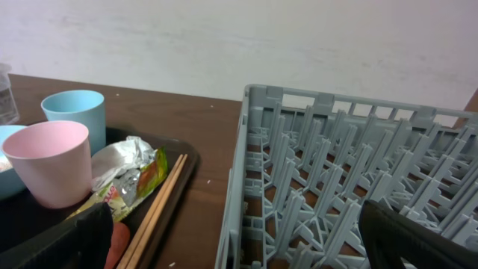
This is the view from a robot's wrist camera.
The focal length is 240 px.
From the wrist camera's view, toward which side should the bowl seen at (12, 187) be moved to get in line with the gripper? Return JSON. Answer: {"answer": "right"}
In the frame, are the gripper jaws left or right of the pink cup? Return JSON. Answer: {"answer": "right"}
